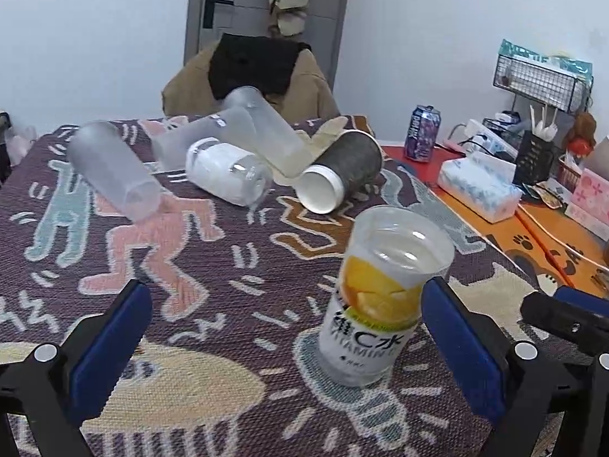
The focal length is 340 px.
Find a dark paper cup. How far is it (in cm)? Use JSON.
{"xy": [350, 163], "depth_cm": 45.6}
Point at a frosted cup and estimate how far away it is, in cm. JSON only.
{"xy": [99, 153], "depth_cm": 38.9}
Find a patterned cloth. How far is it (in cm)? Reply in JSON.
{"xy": [222, 434], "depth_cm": 18.2}
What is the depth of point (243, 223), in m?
0.411
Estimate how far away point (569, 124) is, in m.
0.652
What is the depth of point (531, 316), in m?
0.142
